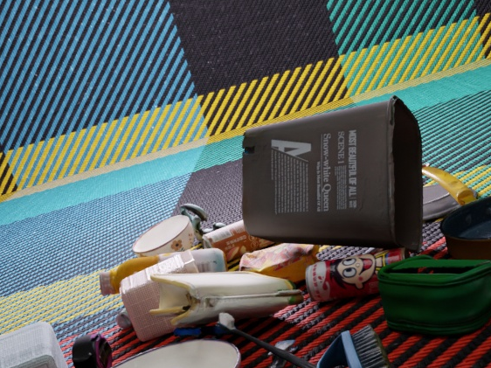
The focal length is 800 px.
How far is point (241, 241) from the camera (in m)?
1.342
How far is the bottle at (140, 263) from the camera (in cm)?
120.3
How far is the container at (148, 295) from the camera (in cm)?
112.6
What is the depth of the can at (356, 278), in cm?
103.7
